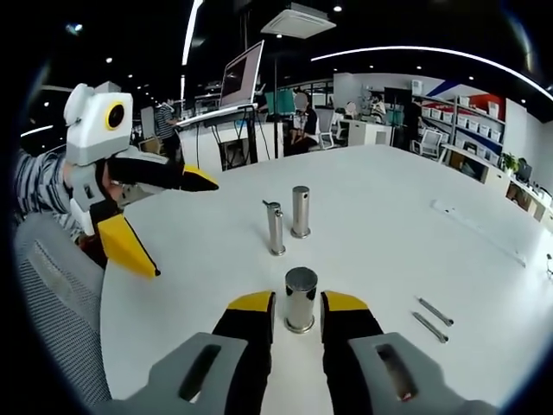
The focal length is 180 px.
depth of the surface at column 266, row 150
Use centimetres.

201.7 cm.

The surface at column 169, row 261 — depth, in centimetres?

19.2 cm.

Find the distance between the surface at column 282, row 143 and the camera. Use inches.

87.6 in.

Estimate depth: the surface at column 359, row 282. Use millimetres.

168 mm.

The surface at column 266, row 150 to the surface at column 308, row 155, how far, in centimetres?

153.3 cm.

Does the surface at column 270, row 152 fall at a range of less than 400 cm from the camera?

Yes.

